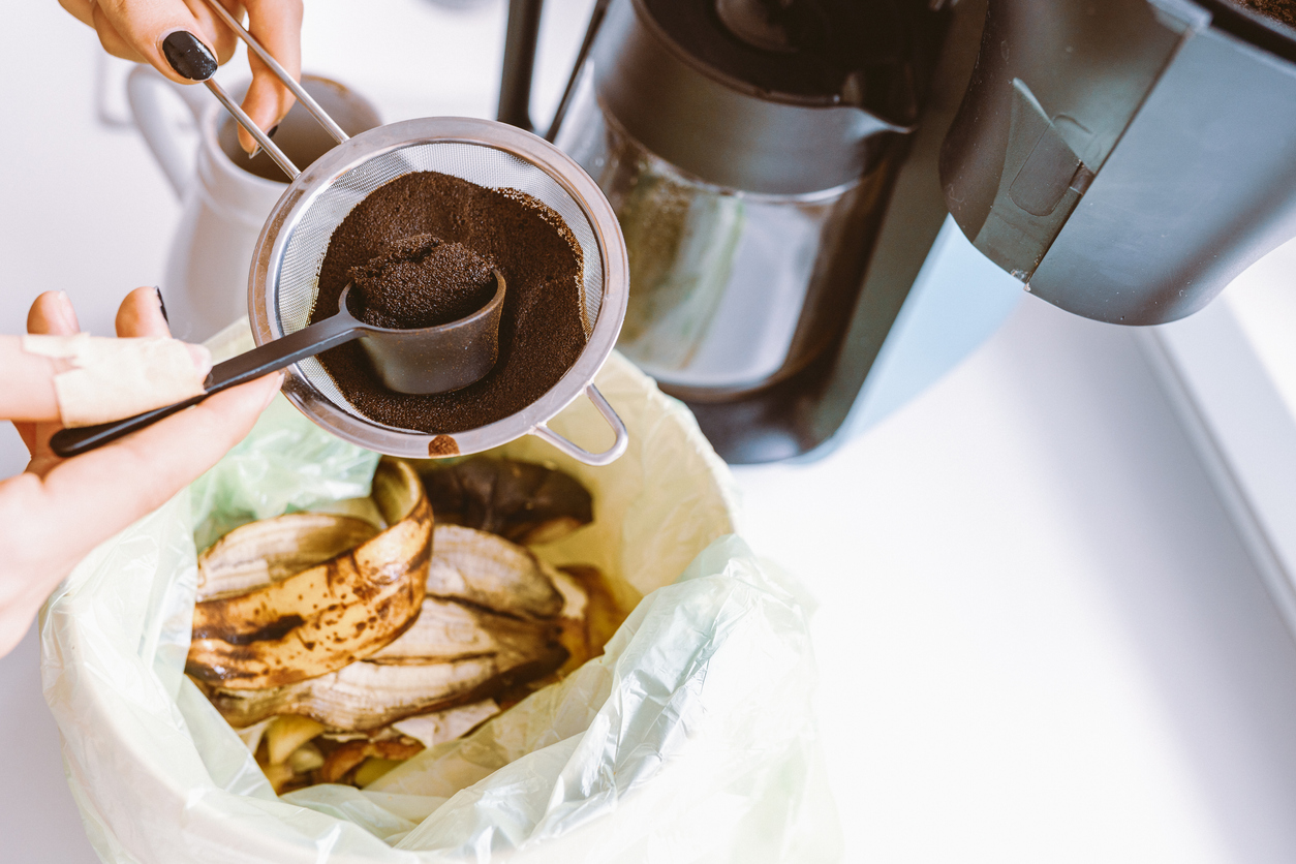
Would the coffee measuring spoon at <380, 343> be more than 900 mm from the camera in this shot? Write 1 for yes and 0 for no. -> 0
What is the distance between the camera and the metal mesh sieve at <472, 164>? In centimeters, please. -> 44.3 cm
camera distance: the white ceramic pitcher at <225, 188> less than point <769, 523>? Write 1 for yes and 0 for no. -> 1
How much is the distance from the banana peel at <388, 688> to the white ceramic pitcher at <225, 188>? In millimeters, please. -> 208 mm
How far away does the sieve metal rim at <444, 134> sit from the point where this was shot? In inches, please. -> 16.8 in
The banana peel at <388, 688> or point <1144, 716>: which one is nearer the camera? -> the banana peel at <388, 688>
